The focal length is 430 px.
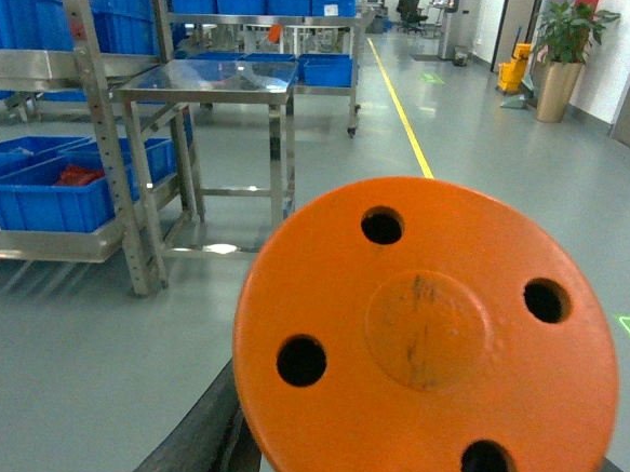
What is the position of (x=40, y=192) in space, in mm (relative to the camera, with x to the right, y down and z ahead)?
(-868, -137, 1367)

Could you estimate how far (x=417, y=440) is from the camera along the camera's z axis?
0.070 m

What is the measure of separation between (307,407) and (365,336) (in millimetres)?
16

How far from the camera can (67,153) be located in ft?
5.879

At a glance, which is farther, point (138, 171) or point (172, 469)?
point (138, 171)

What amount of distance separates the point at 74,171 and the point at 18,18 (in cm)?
71.3

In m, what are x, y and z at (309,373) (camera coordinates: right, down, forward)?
(-0.001, 0.027, 0.084)

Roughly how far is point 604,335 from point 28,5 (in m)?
1.509

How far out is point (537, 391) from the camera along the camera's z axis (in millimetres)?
74

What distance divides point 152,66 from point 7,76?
65.2cm

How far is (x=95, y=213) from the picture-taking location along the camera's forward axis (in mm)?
1432

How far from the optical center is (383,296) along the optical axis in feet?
0.267

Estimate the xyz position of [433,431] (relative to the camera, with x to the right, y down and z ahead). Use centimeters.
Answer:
(2.0, 3.2, 7.1)

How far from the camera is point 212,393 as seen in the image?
0.087 meters

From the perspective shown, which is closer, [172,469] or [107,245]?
[172,469]

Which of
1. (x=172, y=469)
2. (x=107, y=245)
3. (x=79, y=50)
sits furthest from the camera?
(x=107, y=245)

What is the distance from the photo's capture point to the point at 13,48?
3.708ft

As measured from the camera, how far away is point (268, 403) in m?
0.072

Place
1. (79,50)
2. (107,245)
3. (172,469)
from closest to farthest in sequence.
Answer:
(172,469), (79,50), (107,245)

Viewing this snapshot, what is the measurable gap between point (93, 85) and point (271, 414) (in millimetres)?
1438

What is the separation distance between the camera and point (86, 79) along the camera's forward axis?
1262 millimetres

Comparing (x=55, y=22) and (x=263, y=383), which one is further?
(x=55, y=22)
